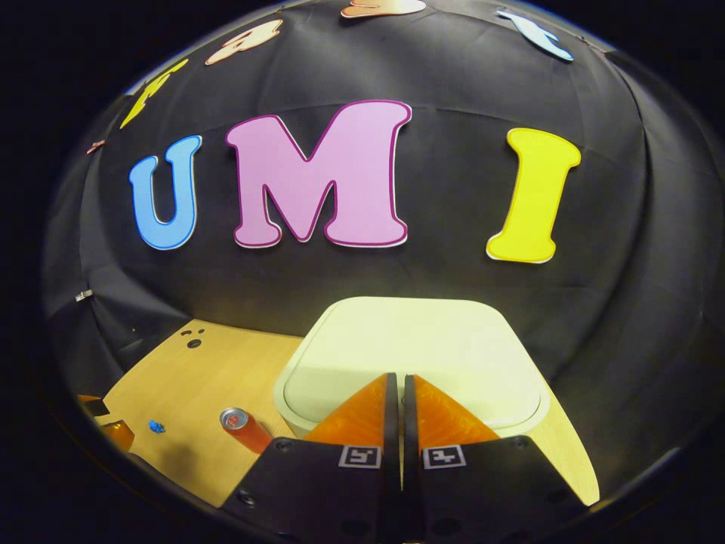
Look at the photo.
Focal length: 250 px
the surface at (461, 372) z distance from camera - 16.3 centimetres
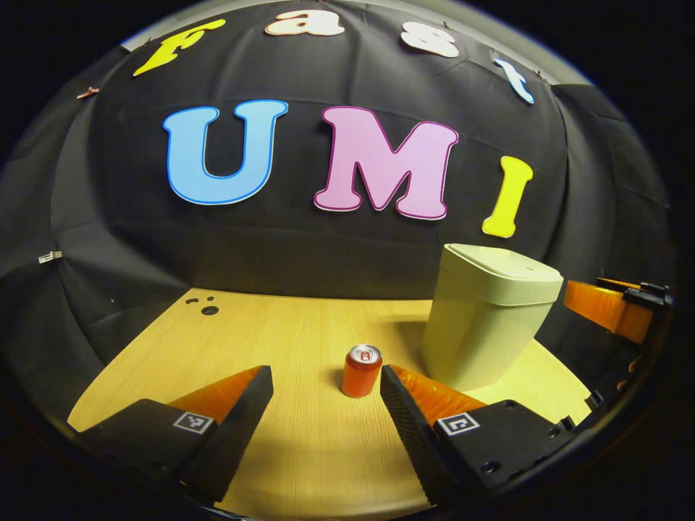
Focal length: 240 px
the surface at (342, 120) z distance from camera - 46.7 centimetres
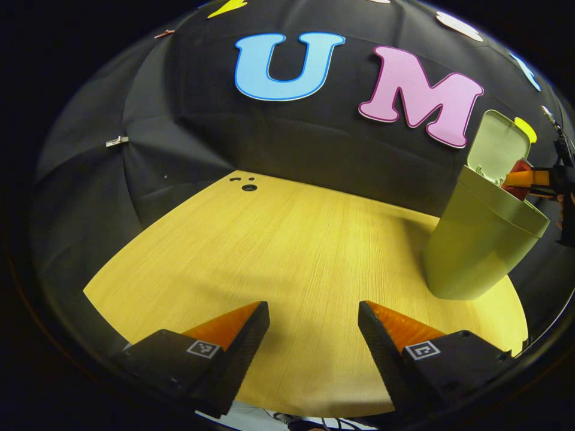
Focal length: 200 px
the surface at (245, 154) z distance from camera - 66.3 centimetres
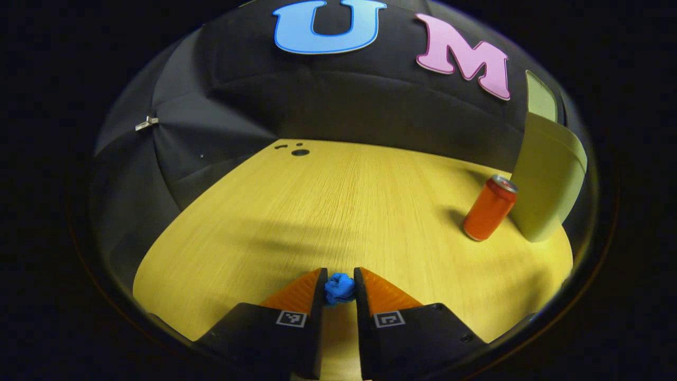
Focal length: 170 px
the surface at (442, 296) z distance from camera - 13.5 centimetres
